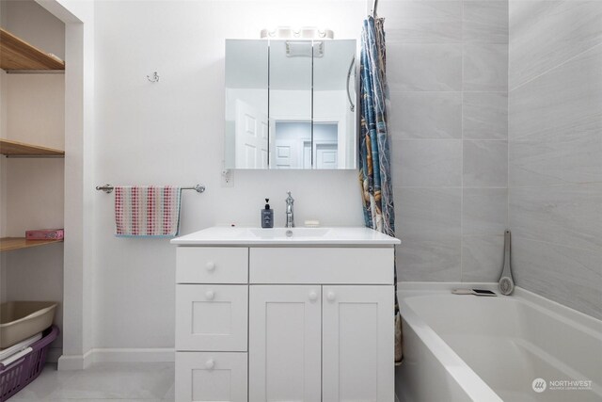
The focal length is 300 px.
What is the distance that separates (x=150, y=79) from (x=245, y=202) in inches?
37.8

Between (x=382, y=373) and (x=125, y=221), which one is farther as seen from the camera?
(x=125, y=221)

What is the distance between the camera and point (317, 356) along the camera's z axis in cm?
124

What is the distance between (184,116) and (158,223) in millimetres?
673

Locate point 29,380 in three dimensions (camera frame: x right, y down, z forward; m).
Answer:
(-1.48, 0.98, 1.61)

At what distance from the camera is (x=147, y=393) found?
153cm

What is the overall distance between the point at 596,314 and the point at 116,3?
2982mm

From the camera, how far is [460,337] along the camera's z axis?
63.6 inches

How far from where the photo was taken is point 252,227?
180cm

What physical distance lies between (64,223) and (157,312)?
0.77 meters

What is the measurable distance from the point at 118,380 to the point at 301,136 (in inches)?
67.2

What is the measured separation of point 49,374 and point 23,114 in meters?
1.55

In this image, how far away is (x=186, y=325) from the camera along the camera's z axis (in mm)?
1245

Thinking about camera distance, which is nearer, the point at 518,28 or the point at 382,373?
the point at 382,373

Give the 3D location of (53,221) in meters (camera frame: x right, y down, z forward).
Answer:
(-1.53, 0.13, 1.82)

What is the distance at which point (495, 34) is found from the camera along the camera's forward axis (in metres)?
1.77

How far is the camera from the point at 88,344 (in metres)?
1.79

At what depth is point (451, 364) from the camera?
3.39 ft

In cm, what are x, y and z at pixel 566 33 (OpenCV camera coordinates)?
(122, -77, 135)

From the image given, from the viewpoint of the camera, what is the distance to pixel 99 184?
1833 mm

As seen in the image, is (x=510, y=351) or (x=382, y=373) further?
(x=510, y=351)
